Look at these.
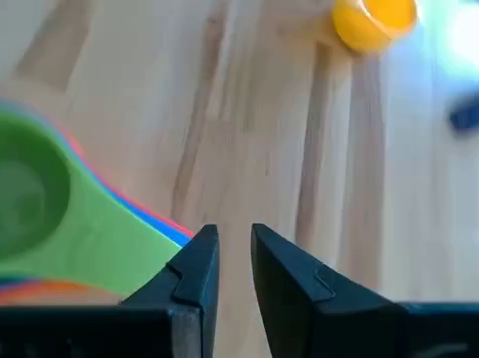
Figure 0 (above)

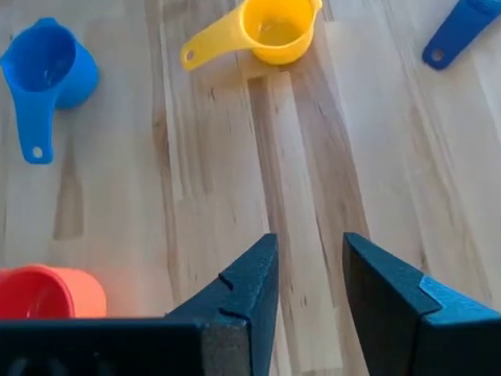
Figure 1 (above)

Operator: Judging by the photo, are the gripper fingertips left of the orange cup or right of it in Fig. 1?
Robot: right
